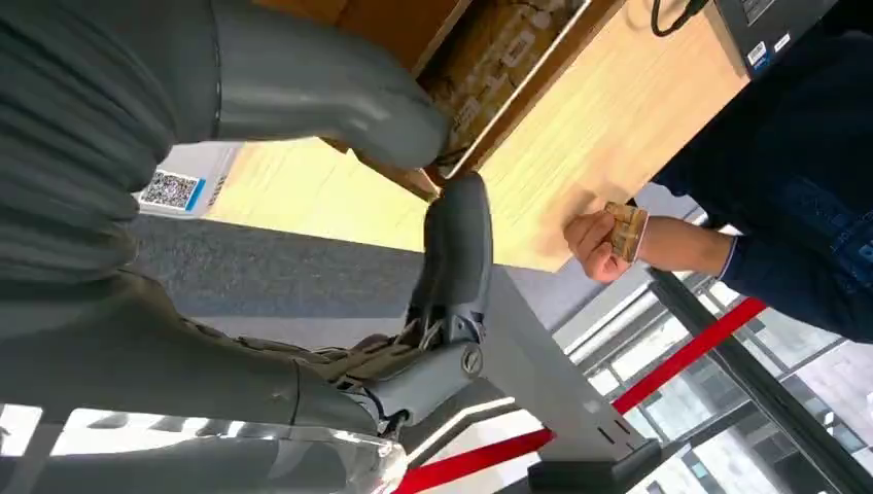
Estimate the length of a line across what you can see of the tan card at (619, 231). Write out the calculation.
Real span ≈ 5.7 cm
Opposite edges: (613, 254), (628, 204)
Span in pixels = √((628 - 613)² + (254 - 204)²) = 52 px
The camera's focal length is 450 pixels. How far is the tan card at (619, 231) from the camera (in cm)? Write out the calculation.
Depth = focal length · real span / span in pixels = 450 · 5.7 / 52 = 49.3 cm
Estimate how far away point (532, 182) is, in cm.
42.3
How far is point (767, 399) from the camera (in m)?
2.691
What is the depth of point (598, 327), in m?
3.526
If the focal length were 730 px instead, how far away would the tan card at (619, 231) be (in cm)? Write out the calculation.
Depth = focal length · real span / span in pixels = 730 · 5.7 / 52 = 80.0 cm
